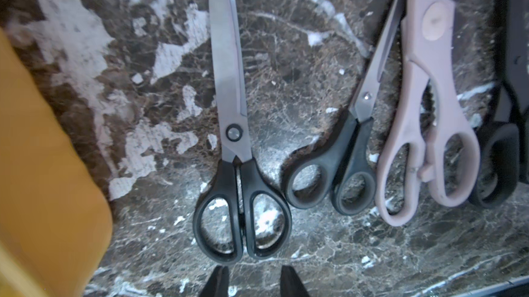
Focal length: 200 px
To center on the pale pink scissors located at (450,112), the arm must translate right.
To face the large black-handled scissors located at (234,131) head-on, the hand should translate 1cm to the left and 5cm up.
